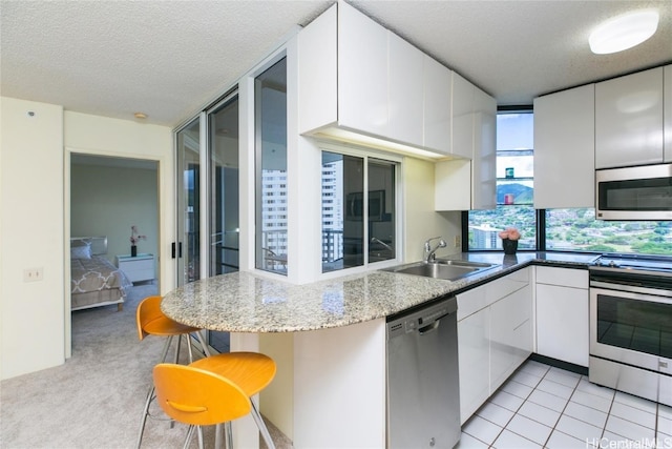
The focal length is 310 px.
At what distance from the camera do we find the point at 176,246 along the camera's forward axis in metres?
3.73

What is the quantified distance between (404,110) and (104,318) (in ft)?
15.9

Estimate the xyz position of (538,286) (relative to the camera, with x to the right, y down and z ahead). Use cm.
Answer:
(179, 55, 274)

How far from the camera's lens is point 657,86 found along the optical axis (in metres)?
2.36

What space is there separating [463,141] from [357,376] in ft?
6.54

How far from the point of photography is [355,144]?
214 cm

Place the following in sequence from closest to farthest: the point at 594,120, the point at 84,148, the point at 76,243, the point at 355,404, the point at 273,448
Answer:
the point at 273,448
the point at 355,404
the point at 594,120
the point at 84,148
the point at 76,243

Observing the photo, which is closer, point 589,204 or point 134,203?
point 589,204

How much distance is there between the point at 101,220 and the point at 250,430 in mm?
6398

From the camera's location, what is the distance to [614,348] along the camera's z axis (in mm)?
2316

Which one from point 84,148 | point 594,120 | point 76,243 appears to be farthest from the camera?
point 76,243

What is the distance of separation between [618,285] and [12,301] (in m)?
5.02

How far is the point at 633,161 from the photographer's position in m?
2.47

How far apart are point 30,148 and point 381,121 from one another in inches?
127

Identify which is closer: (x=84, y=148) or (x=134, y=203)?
(x=84, y=148)

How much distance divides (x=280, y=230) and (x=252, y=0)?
1.28 m

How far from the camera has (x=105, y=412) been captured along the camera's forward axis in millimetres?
2189

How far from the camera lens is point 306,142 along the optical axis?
183 centimetres

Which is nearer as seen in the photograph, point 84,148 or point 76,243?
point 84,148

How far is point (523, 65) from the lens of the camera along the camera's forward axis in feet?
7.77

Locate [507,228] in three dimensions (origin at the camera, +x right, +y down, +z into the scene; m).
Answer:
(1.78, 0.04, 3.20)

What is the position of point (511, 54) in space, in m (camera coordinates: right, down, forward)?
(1.25, -1.20, 2.19)

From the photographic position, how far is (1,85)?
2.52 meters
